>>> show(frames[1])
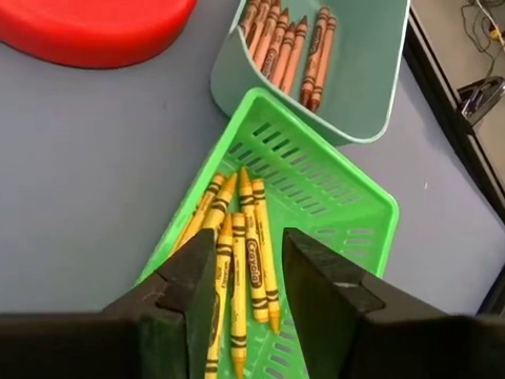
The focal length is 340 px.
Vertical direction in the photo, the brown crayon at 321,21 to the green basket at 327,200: down.
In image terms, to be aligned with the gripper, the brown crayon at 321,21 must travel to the left.
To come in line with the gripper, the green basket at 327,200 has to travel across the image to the left.
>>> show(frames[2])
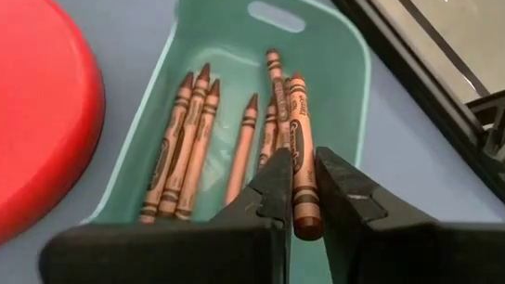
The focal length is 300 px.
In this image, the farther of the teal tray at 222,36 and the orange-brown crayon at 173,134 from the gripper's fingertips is the teal tray.
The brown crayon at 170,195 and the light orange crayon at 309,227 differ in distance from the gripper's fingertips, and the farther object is the brown crayon.
